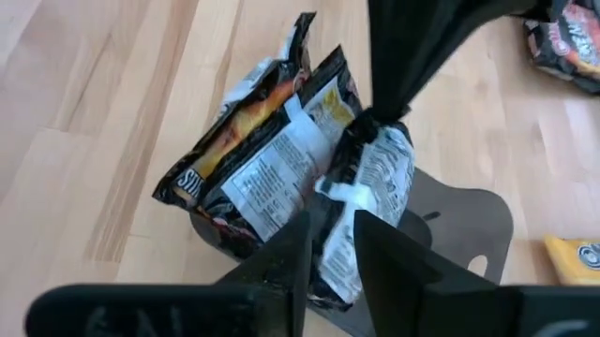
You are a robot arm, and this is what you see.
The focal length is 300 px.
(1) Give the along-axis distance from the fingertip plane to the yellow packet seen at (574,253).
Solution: 14.3 cm
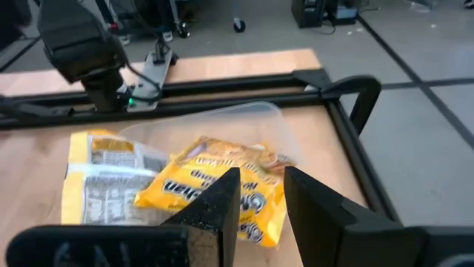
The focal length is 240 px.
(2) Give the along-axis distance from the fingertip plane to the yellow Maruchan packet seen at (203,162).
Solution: 12.2 cm
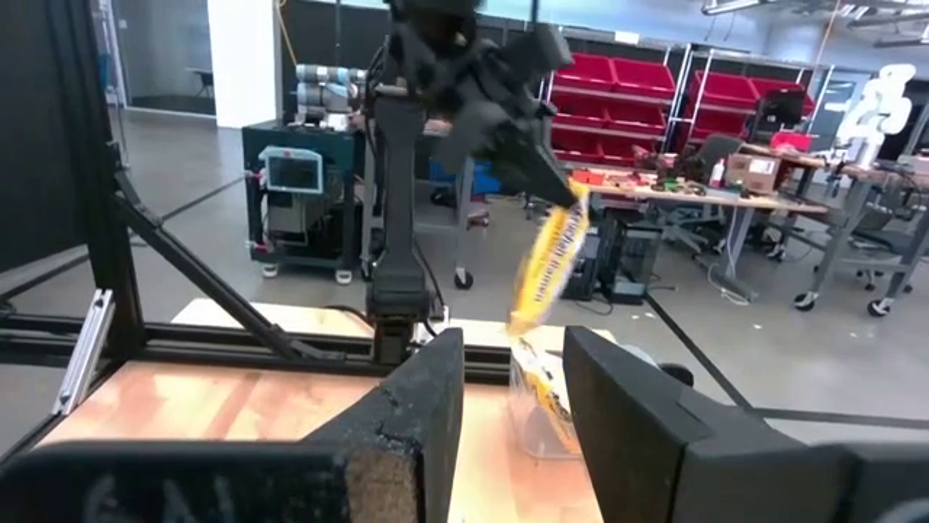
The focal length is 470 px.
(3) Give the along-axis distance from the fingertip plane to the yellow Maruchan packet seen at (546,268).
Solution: 25.3 cm
